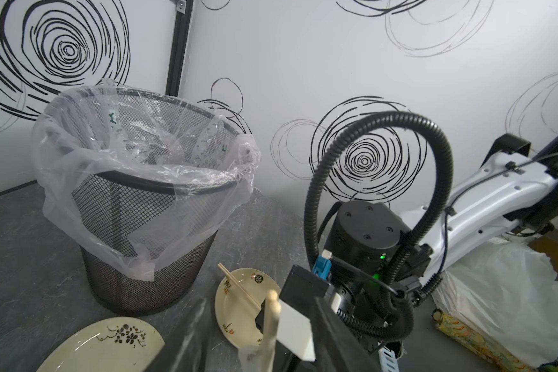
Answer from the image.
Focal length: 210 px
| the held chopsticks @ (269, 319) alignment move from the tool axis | right: 0.4 cm, down: 0.1 cm |
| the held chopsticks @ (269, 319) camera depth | 9.1 cm |
